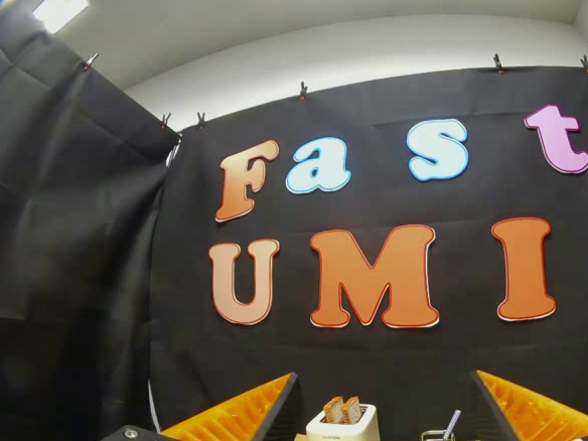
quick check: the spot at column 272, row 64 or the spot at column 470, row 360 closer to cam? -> spot at column 470, row 360
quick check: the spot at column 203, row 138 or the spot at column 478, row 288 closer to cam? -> spot at column 478, row 288
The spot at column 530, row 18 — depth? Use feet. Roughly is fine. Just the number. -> 5
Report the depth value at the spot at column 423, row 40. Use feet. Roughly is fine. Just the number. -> 5
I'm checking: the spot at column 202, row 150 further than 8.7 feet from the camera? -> No.
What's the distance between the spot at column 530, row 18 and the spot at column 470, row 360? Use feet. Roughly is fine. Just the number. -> 9
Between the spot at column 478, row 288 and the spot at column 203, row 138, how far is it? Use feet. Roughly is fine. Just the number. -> 5
